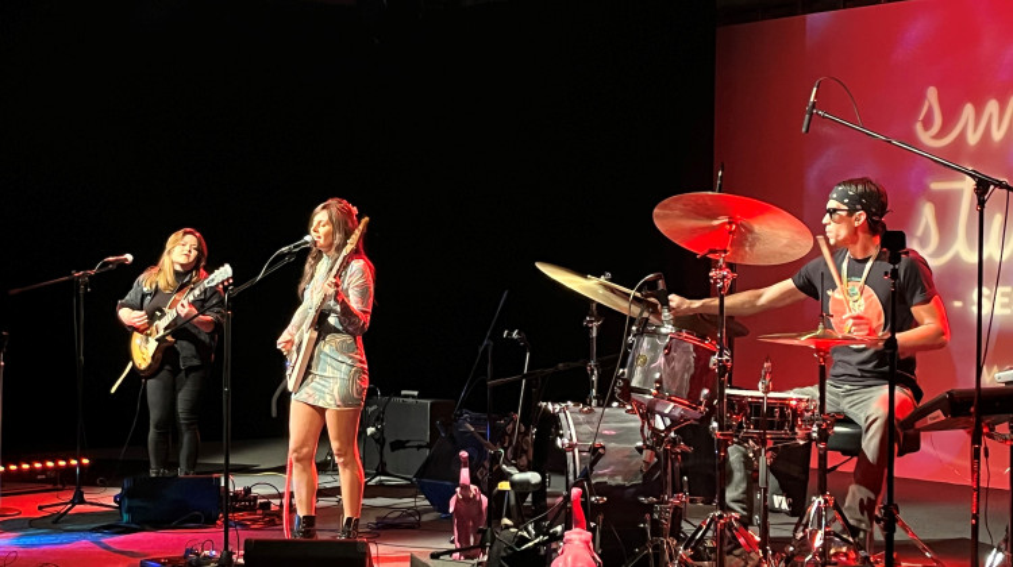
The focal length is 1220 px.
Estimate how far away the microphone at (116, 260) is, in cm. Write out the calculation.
Edge pixels: (102, 260), (133, 259)
Actual size across the view ≈ 19.0 cm
Size in the image = √((133 - 102)² + (260 - 259)²) = 31 px
Distance from the camera = focal length × actual size / size in the image = 1220 × 19.0 / 31 = 747.7 cm
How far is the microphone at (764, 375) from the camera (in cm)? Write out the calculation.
Edge pixels: (765, 357), (765, 394)
Actual size across the view ≈ 14.7 cm
Size in the image = 394 - 357 = 37 px
Distance from the camera = focal length × actual size / size in the image = 1220 × 14.7 / 37 = 484.7 cm
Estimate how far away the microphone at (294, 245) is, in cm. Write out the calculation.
Edge pixels: (278, 251), (312, 240)
Actual size across the view ≈ 15.6 cm
Size in the image = √((312 - 278)² + (251 - 240)²) = 36 px
Distance from the camera = focal length × actual size / size in the image = 1220 × 15.6 / 36 = 528.7 cm
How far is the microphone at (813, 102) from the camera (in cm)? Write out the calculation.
Edge pixels: (817, 79), (806, 133)
Actual size across the view ≈ 21.9 cm
Size in the image = √((817 - 806)² + (133 - 79)²) = 55 px
Distance from the camera = focal length × actual size / size in the image = 1220 × 21.9 / 55 = 485.8 cm
